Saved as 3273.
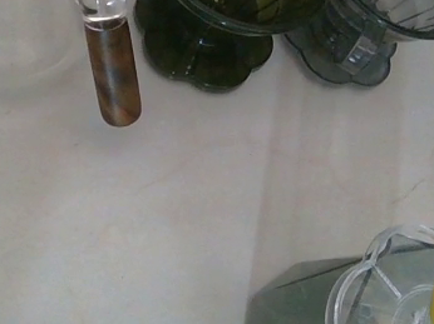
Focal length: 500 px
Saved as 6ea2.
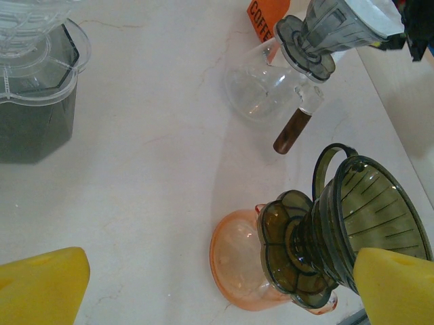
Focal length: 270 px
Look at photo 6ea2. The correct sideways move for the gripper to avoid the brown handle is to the left.
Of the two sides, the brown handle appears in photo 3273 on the left.
